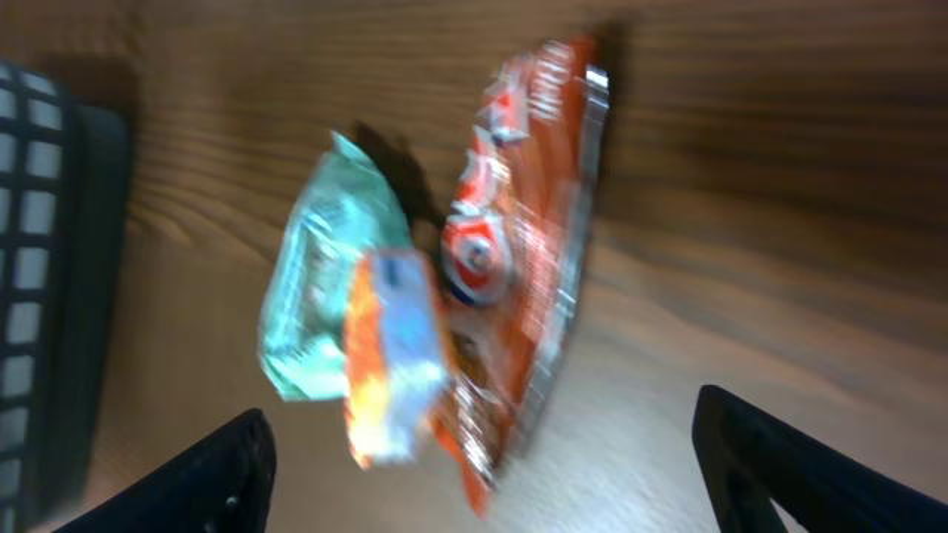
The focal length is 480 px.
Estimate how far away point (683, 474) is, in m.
0.163
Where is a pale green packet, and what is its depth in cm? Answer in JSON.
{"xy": [347, 216], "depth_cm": 18.6}
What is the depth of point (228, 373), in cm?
28.1
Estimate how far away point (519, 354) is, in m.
0.170
